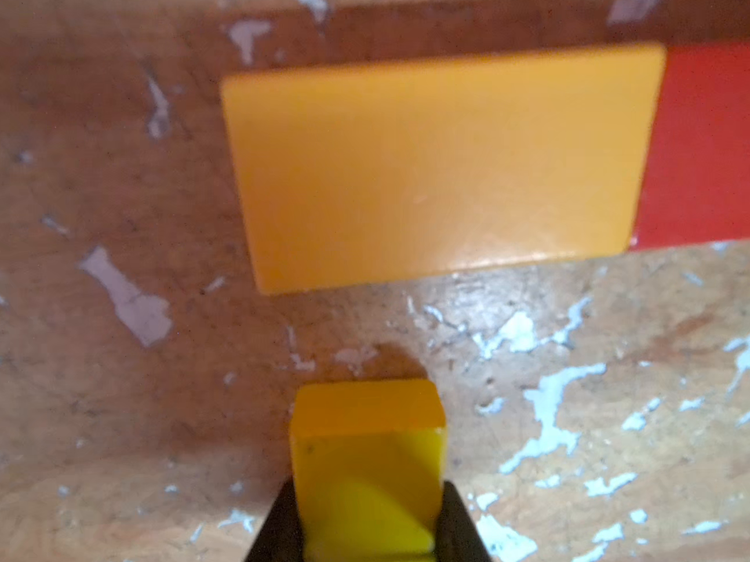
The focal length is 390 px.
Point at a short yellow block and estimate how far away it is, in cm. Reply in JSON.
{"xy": [368, 431], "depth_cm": 7.1}
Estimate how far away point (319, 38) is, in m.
0.061
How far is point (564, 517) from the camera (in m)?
0.109
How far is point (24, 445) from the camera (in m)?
0.081
